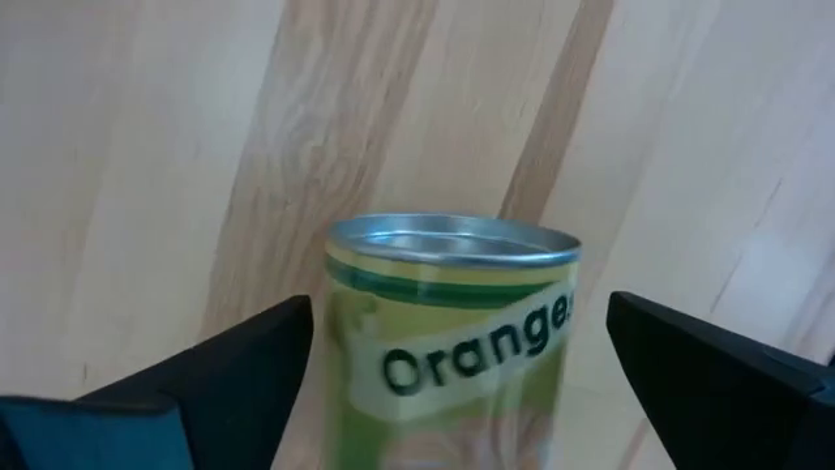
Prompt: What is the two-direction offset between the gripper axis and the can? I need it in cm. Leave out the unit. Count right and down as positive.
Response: [-0.4, -1.5]

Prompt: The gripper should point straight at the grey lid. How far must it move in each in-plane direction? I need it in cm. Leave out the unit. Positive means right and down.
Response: [-0.7, -0.9]

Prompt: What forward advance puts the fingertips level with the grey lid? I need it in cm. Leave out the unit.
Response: 3.5

